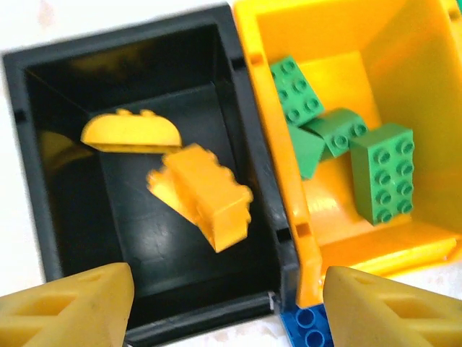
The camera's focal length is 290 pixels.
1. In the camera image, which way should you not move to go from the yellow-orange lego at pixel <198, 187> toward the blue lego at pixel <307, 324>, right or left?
left
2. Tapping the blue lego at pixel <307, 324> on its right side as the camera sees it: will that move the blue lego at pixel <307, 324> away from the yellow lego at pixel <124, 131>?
no
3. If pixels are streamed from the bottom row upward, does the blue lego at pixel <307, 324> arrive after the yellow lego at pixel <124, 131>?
no
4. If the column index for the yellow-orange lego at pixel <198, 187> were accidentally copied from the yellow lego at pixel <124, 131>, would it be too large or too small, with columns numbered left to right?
too small
